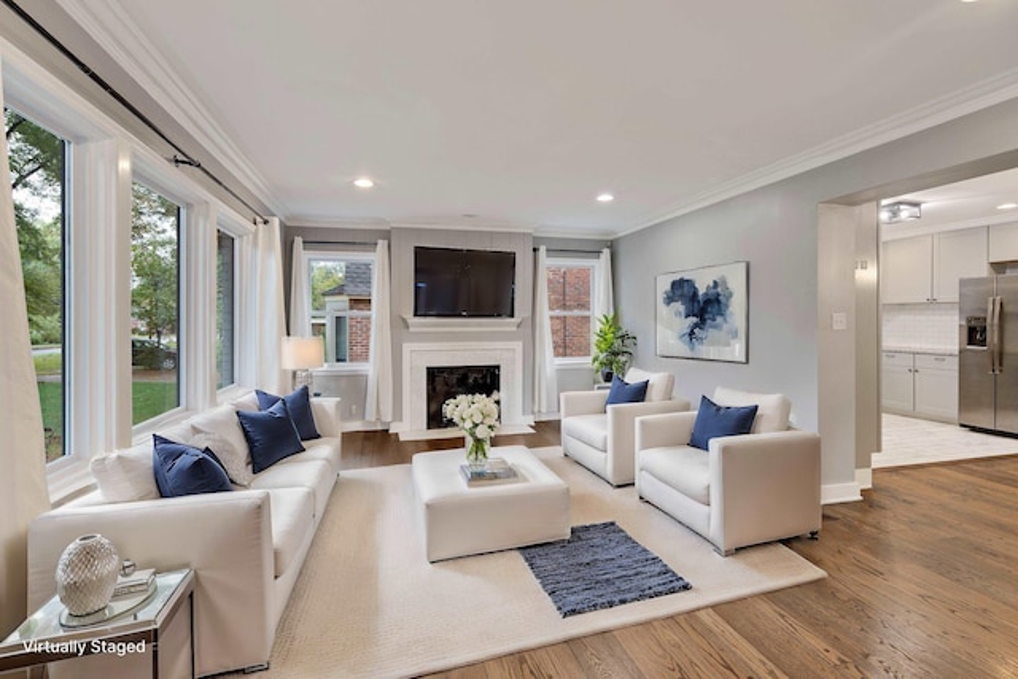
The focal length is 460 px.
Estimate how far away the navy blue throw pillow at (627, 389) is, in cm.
420.7
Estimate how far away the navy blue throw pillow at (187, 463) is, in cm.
194.4
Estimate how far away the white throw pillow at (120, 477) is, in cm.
183.0
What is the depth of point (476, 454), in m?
3.00
